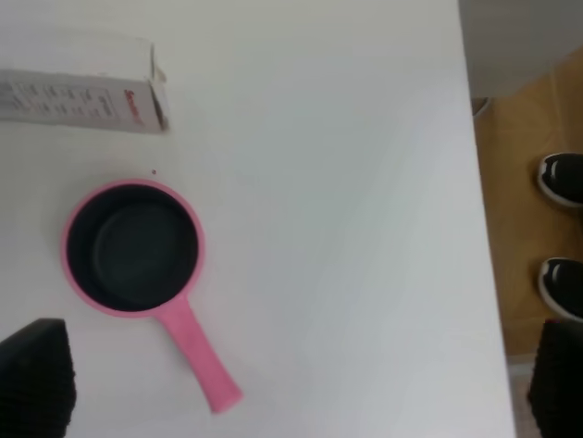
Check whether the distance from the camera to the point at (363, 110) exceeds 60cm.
nope

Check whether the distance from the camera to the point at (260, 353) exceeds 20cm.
yep

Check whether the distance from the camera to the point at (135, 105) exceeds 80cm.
nope

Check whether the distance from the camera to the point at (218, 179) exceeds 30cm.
yep

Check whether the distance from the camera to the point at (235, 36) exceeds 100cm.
nope

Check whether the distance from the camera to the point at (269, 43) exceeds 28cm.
yep

